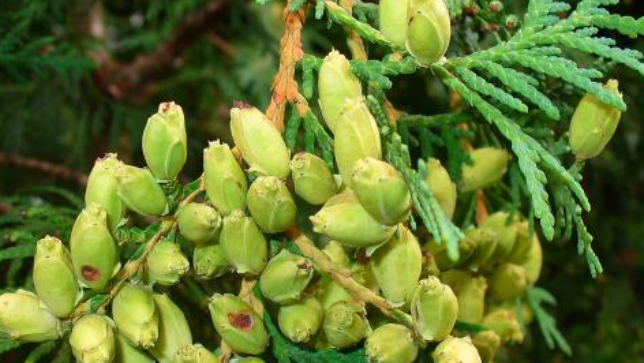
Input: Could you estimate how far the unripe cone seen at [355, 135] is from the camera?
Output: approx. 18.0 cm
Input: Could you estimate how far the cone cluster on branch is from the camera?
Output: approx. 19.2 cm
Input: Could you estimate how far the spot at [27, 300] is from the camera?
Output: approx. 18.9 cm
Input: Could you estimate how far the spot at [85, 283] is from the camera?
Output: approx. 19.0 cm
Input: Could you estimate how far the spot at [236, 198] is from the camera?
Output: approx. 18.7 cm
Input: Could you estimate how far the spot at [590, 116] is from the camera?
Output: approx. 19.6 cm
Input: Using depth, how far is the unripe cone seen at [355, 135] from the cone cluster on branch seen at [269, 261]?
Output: approx. 2.3 cm
